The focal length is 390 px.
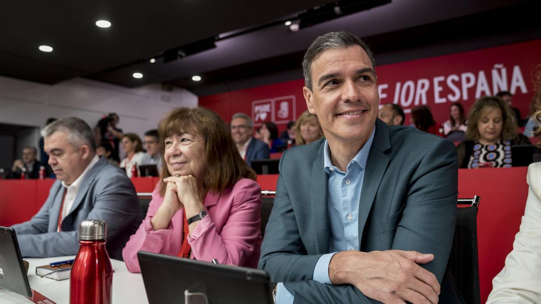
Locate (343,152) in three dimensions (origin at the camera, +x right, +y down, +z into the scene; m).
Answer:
(0.24, 0.00, 1.27)

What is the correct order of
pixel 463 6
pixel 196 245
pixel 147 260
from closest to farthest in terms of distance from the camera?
pixel 147 260
pixel 196 245
pixel 463 6

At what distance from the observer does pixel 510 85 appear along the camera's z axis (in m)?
6.75

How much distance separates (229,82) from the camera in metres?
10.3

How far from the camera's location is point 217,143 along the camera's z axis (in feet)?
5.74

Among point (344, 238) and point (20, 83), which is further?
point (20, 83)

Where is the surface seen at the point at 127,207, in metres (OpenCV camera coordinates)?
(-0.71, 0.28, 1.95)

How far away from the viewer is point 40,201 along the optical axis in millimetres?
4355

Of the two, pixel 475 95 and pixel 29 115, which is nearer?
pixel 475 95

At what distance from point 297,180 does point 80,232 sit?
28.9 inches

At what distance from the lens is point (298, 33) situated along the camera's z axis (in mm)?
7168

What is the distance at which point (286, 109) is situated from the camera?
925 centimetres

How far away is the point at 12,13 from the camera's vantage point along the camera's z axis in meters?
5.32

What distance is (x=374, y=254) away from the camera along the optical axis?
0.98 metres

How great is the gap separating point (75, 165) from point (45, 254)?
0.59m

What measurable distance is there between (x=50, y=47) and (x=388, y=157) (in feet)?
23.2

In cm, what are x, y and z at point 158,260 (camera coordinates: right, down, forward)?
(-19, 18, 67)

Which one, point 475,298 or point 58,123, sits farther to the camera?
point 58,123

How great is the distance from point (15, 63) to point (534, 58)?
935 cm

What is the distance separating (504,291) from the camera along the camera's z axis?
94 cm

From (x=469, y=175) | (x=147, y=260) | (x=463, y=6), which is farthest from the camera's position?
(x=463, y=6)

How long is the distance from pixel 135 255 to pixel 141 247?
0.31ft

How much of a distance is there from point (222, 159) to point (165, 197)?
0.96ft
